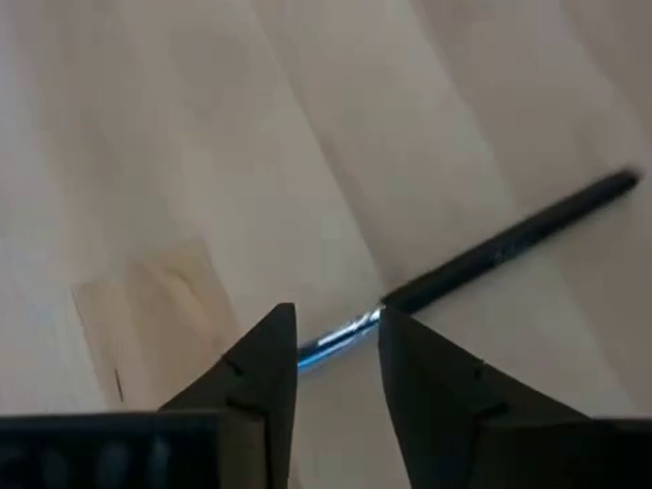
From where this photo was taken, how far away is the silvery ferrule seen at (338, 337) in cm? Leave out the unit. 12.6
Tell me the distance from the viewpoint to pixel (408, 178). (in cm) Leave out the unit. 13.6
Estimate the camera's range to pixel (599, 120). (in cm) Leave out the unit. 14.0
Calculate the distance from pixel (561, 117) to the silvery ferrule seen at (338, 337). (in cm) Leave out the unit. 9.7
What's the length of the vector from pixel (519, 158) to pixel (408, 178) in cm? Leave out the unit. 3.5
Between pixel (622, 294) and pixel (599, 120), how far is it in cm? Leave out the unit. 5.4
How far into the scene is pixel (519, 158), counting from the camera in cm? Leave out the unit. 13.8
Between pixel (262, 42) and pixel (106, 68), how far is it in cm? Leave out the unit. 5.3
